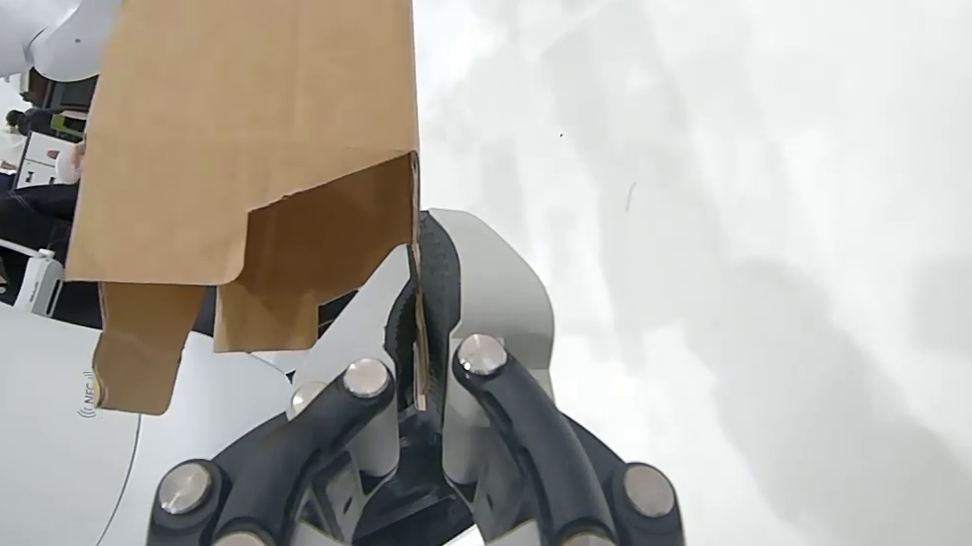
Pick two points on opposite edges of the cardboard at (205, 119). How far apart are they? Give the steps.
Physical span: about 7.4 cm
Edge pixels: (89, 121), (416, 117)
Apparent span = sqrt((416 - 89)^2 + (121 - 117)^2) = 327 px
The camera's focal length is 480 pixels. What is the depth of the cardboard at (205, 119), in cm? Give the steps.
Depth = focal length * physical span / apparent span = 480 * 7.4 / 327 = 10.9 cm
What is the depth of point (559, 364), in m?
0.284
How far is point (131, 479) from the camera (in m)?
0.360
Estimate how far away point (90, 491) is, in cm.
34.3
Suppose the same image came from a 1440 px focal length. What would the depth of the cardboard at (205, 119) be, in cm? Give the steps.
Depth = focal length * physical span / apparent span = 1440 * 7.4 / 327 = 32.6 cm
